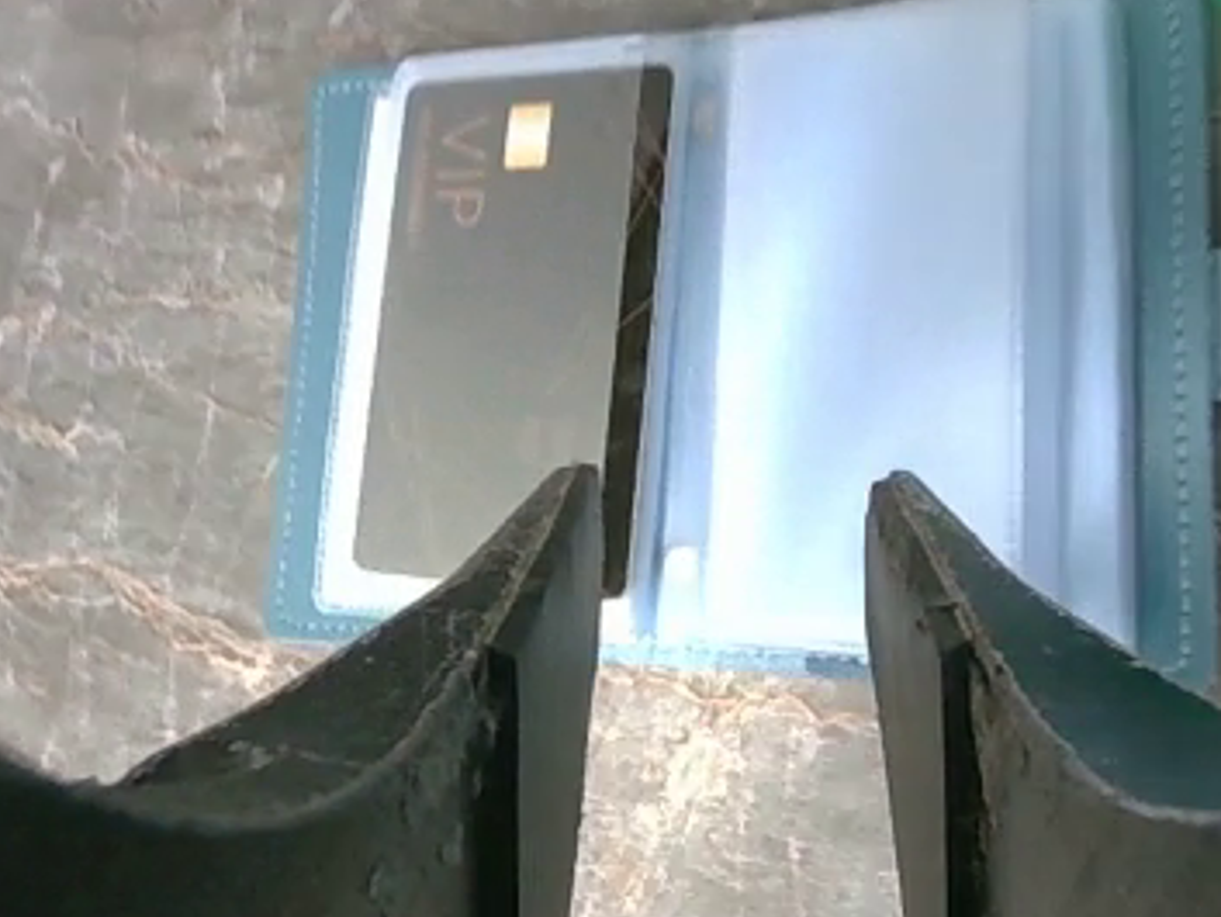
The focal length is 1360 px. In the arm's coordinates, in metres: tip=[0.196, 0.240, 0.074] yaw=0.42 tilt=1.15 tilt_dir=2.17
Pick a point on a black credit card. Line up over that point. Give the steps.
Black credit card: pixel (527, 192)
Where the gripper would land: (881, 546)
Gap right in the image ≈ -0.055 m
Gap up in the image ≈ 0.060 m
Image right, in the arm's axes = (cos(yaw), sin(yaw)) = (cos(0.42), sin(0.42)) = (0.913, 0.408)
Image up, in the arm's axes = (-sin(yaw), cos(yaw)) = (-0.408, 0.913)
Move = gap right × image right + gap up × image up = -0.055 × (0.913, 0.408) + 0.060 × (-0.408, 0.913) = (-0.075, 0.032) m
Goal = tip + move = (0.196, 0.240) + (-0.075, 0.032) = (0.121, 0.272) m
Length of the move = √((-0.075)² + 0.032²) = 0.082 m
Lined up to begin with (within 0.02 m)? 0.082 ≥ 0.02, so no
